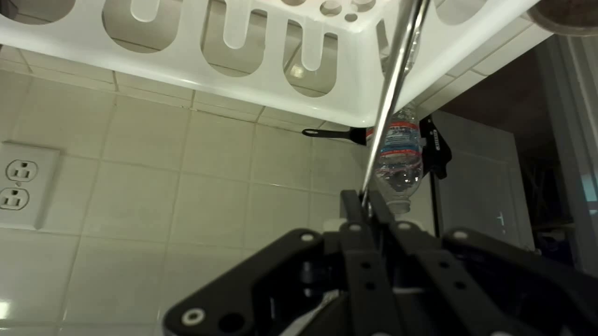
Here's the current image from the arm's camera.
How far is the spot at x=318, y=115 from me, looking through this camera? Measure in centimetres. 36 centimetres.
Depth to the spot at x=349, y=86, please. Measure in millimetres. 376 millimetres.
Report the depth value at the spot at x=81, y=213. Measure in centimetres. 49 centimetres.
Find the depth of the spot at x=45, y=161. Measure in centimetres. 49 centimetres.
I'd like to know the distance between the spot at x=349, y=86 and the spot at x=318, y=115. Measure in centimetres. 5 centimetres.
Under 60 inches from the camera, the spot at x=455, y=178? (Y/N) N.
